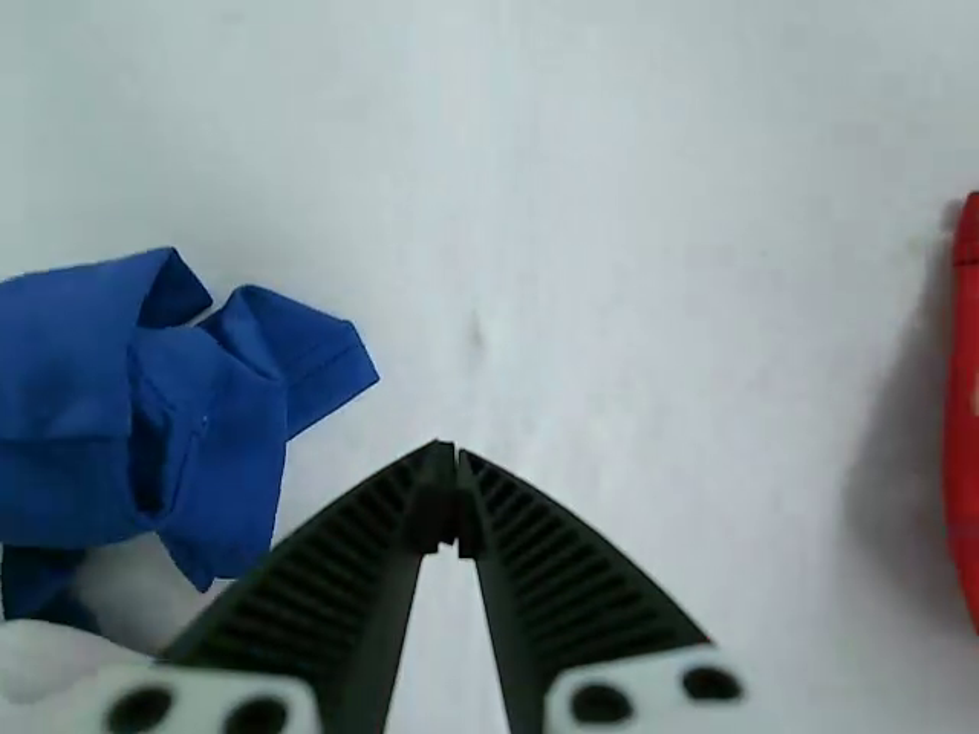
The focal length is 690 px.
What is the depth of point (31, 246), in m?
0.22
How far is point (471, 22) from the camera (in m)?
0.20
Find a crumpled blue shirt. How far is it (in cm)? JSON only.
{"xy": [146, 407], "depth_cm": 16.4}
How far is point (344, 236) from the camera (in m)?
0.21
